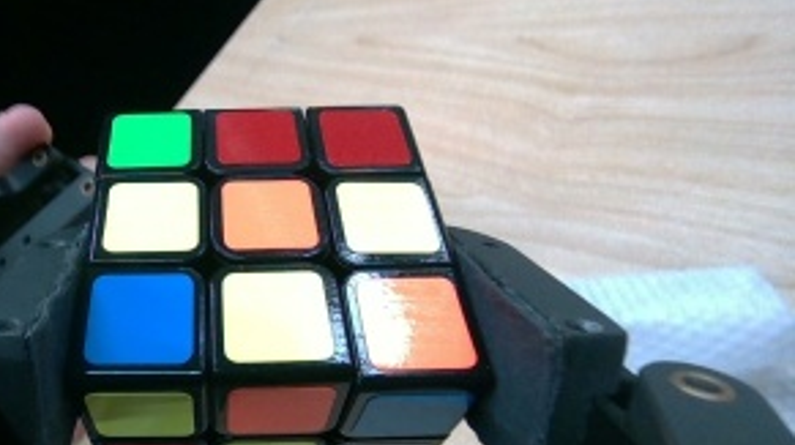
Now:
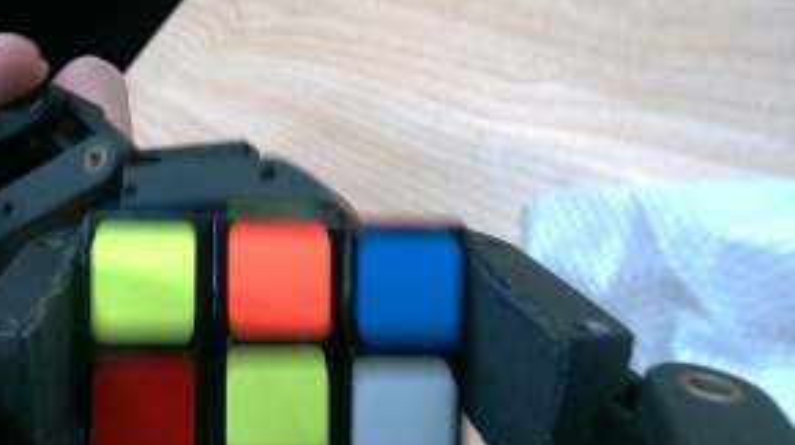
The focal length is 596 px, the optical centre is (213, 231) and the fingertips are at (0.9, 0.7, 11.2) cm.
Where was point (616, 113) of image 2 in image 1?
[533, 221]
